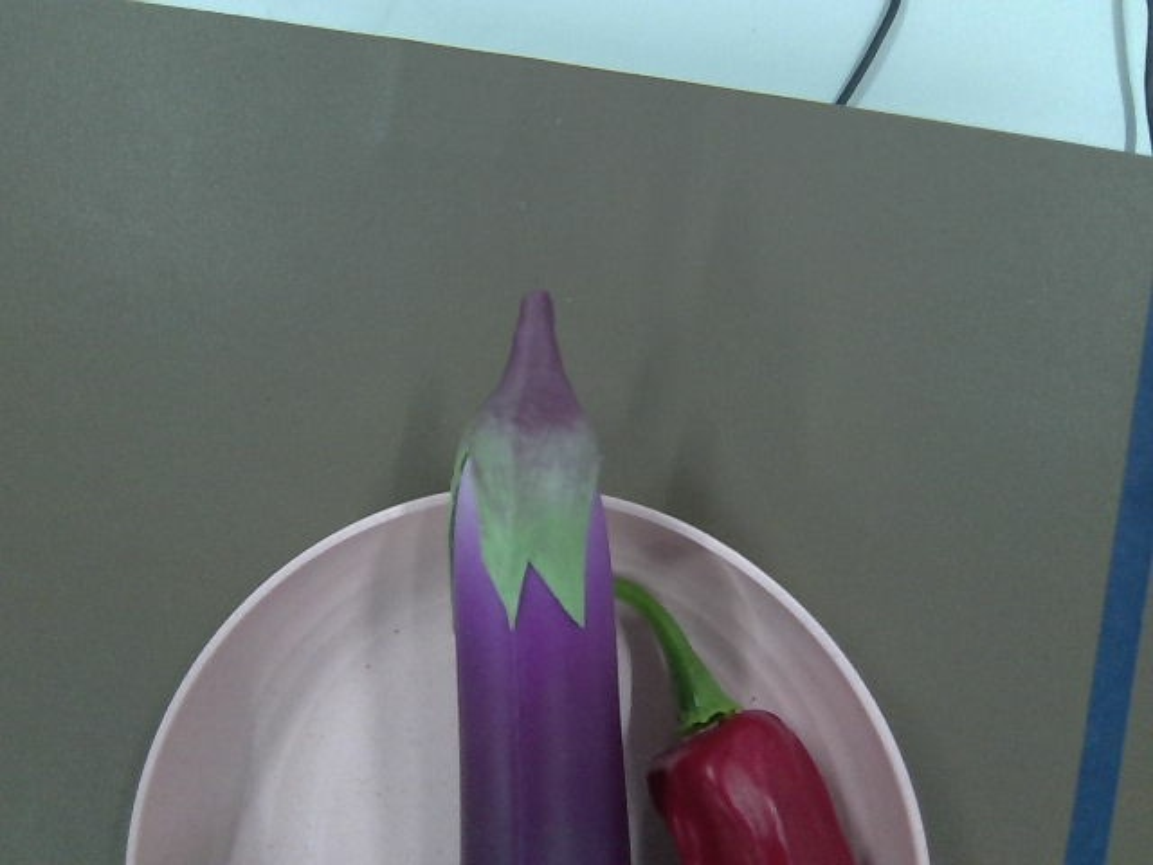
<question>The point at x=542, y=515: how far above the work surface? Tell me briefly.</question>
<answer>Measured up from the work surface, the point at x=542, y=515 is at 7.0 cm.</answer>
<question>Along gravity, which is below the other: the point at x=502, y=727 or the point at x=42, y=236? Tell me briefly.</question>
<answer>Of the point at x=502, y=727 and the point at x=42, y=236, the point at x=42, y=236 is lower.</answer>
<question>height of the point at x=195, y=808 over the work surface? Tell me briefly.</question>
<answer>Relative to the work surface, the height of the point at x=195, y=808 is 2.2 cm.</answer>
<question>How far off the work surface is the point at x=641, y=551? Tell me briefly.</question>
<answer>Measured up from the work surface, the point at x=641, y=551 is at 1.7 cm.</answer>
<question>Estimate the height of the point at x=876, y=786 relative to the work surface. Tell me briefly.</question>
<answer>Measured up from the work surface, the point at x=876, y=786 is at 2.5 cm.</answer>
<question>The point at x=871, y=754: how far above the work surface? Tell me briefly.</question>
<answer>The point at x=871, y=754 is 2.7 cm above the work surface.</answer>
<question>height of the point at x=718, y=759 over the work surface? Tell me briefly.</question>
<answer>The point at x=718, y=759 is 4.2 cm above the work surface.</answer>
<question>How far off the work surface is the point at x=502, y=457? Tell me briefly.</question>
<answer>Relative to the work surface, the height of the point at x=502, y=457 is 7.0 cm.</answer>
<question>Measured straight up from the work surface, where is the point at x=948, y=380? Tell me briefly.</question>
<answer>The point at x=948, y=380 is 0.0 cm above the work surface.</answer>
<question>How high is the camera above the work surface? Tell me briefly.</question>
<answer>The lens's height over the work surface is 24.0 cm.</answer>
